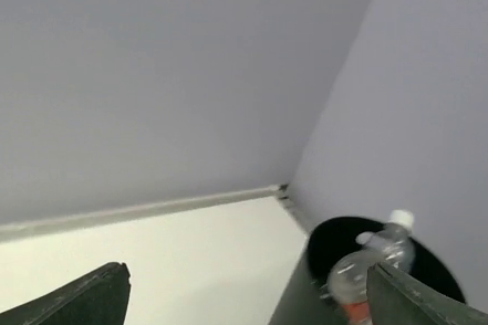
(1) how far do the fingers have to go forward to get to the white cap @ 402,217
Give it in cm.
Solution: 25.3 cm
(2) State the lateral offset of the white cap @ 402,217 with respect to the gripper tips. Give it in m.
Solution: right by 0.174 m
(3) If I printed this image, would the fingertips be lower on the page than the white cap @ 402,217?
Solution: yes
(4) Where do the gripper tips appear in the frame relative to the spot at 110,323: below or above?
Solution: above
